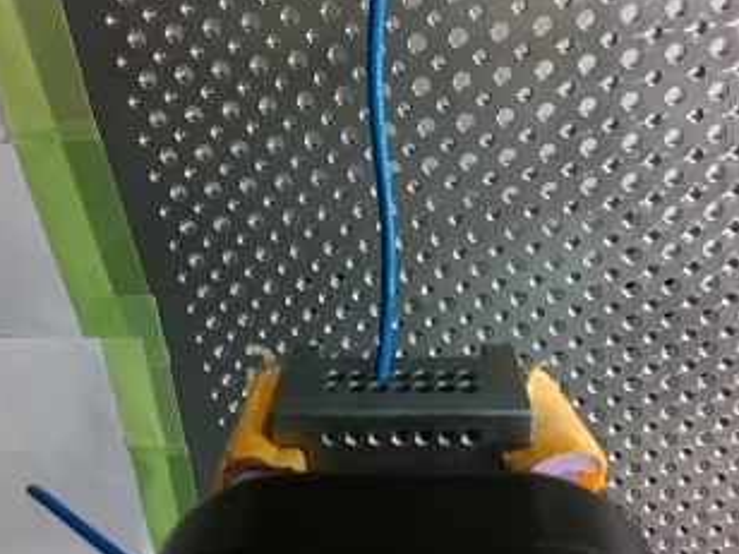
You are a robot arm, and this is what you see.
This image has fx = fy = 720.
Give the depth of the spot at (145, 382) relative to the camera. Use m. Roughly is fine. I'd say 0.46 m.
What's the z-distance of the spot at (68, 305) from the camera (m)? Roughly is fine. Somewhere near 0.44 m.
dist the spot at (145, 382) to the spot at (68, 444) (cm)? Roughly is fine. It comes to 8 cm.
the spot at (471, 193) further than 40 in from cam no
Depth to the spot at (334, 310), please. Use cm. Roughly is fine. The camera is 42 cm from the spot at (334, 310).
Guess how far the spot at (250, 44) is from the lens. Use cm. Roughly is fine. It's roughly 36 cm from the lens.
